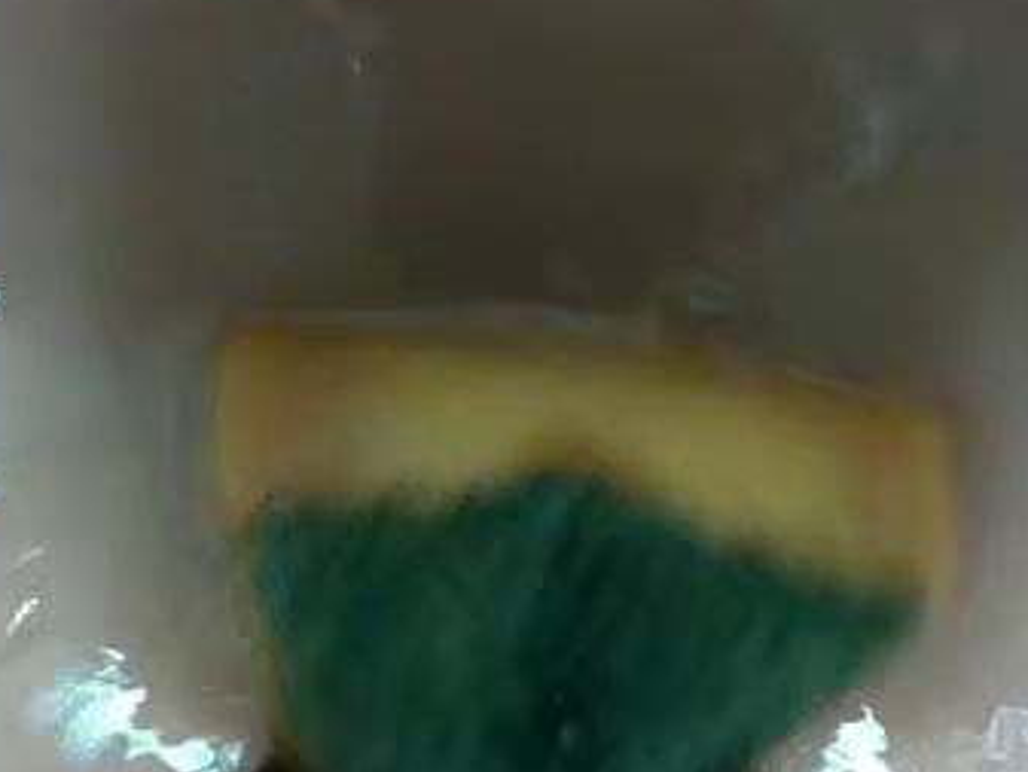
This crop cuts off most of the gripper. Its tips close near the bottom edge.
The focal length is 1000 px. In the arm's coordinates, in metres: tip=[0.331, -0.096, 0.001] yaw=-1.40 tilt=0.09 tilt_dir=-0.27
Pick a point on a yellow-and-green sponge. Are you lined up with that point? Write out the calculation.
Yellow-and-green sponge: at (571, 624)
Spot straight below the gripper: (493, 758)
Gap right in the image ≈ 0.006 m
Gap up in the image ≈ 0.021 m
Image right, in the arm's axes = (cos(yaw), sin(yaw)) = (cos(-1.40), sin(-1.40)) = (0.170, -0.985)
Image up, in the arm's axes = (-sin(yaw), cos(yaw)) = (0.985, 0.170)
Move = gap right × image right + gap up × image up = 0.006 × (0.170, -0.985) + 0.021 × (0.985, 0.170) = (0.022, -0.002) m
New position = tip + move = (0.331, -0.096) + (0.022, -0.002) = (0.353, -0.098) m
Distance to move = √(0.022² + (-0.002)²) = 0.022 m
Lined up (within 0.02 m)? 0.022 ≥ 0.02, so no
